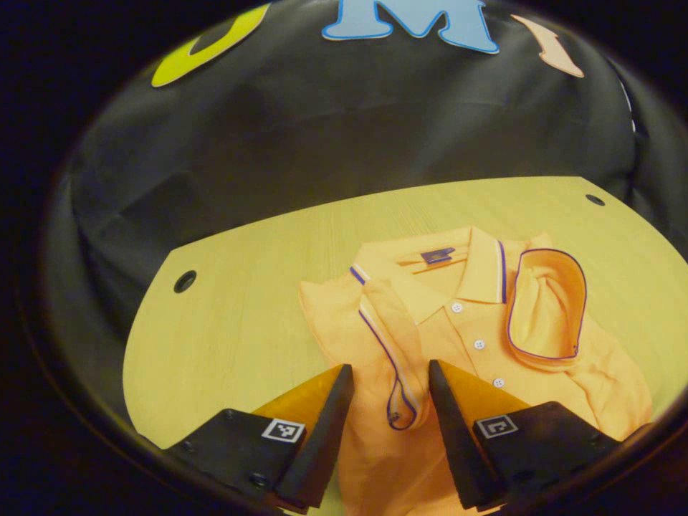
What's the range from the camera to the spot at pixel 309,309? Reply in plain English.
The spot at pixel 309,309 sits about 21.1 cm away.
What's the camera's distance to the buttons at 479,344? Reply in plain English.
It's roughly 14.9 cm from the lens.
distance camera the folded-in sleeve at 387,344
Reply in plain English.
It's 17.2 cm away.
